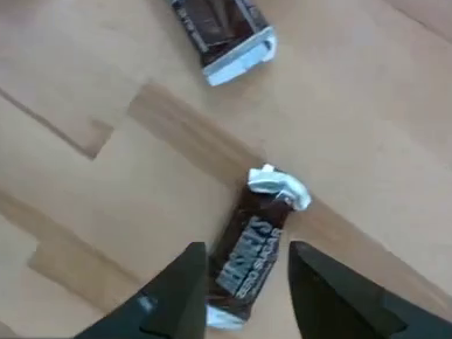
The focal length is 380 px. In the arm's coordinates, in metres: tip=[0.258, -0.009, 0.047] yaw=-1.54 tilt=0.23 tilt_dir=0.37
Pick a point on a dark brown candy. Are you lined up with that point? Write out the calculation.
Dark brown candy: pixel (252, 249)
Where the gripper would land: (256, 227)
Error right in the image ≈ -0.001 m
Error up in the image ≈ -0.009 m
Image right, in the arm's axes = (cos(yaw), sin(yaw)) = (cos(-1.54), sin(-1.54)) = (0.031, -1.000)
Image up, in the arm's axes = (-sin(yaw), cos(yaw)) = (1.000, 0.031)
Move = error right * image right + error up * image up = -0.001 * (0.031, -1.000) + (-0.009) * (1.000, 0.031) = (-0.009, 0.001) m
Goal = tip + move = (0.258, -0.009) + (-0.009, 0.001) = (0.249, -0.008) m
Length of the move = sqrt((-0.009)^2 + 0.001^2) = 0.009 m
Lined up (within 0.02 m)? 0.009 < 0.02, so yes
